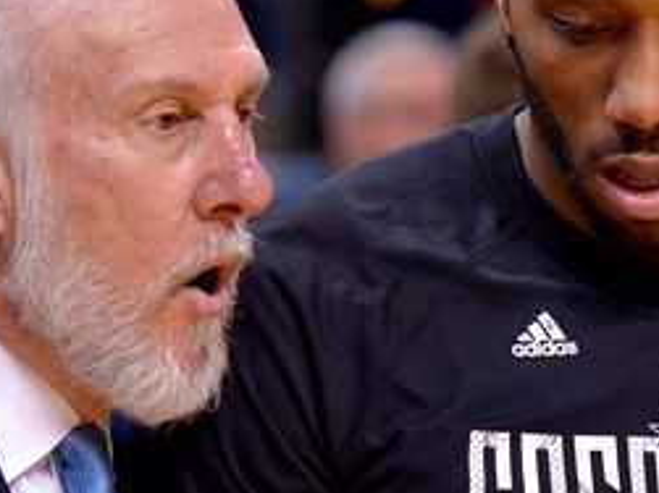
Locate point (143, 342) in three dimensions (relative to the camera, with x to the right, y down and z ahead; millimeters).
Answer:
(-147, 76, 5395)

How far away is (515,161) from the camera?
5668mm

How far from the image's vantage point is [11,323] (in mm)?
5567

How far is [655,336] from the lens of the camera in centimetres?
550

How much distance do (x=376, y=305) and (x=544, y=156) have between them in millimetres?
237

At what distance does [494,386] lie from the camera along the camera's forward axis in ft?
17.8

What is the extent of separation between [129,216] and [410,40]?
26.7 ft

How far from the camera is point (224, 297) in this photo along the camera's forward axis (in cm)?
546

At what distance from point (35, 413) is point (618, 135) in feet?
1.98

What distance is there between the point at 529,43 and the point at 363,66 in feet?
26.7

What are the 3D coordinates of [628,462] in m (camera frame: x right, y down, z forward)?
(0.24, 0.17, 5.41)

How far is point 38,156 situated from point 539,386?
44cm

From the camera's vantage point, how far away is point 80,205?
215 inches

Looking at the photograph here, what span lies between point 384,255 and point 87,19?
0.31 m

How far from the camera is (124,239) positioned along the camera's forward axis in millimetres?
5485

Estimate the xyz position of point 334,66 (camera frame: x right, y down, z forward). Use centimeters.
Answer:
(1, -39, 1477)

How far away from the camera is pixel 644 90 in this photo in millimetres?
5172

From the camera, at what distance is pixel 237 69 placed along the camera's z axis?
5.56 metres
